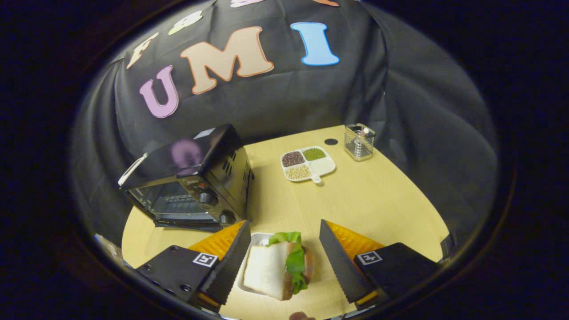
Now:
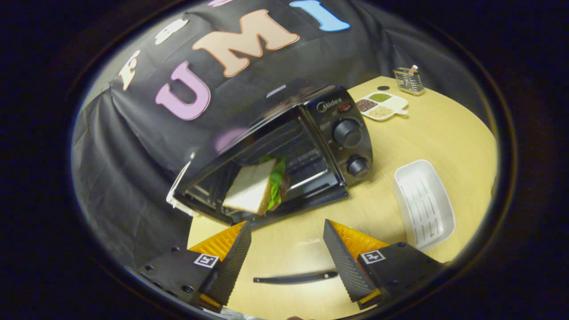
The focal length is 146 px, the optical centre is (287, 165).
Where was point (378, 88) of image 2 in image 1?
[325, 140]
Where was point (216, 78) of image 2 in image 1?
[186, 91]
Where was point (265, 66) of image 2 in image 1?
[229, 92]
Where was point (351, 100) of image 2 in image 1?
[198, 185]
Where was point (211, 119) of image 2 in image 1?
[173, 125]
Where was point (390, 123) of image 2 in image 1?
[300, 187]
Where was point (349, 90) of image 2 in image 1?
[297, 134]
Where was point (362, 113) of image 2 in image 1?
[280, 167]
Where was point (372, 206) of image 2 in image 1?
hidden
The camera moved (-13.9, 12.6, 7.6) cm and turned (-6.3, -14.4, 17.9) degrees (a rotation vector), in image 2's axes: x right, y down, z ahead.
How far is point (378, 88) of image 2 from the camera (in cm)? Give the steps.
Match in image 1: (325, 140)
Lens distortion: too large to triangulate
Depth ≈ 44.2 cm
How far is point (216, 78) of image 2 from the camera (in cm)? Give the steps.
Match in image 1: (186, 91)
Lens distortion: too large to triangulate
Depth ≈ 47.6 cm
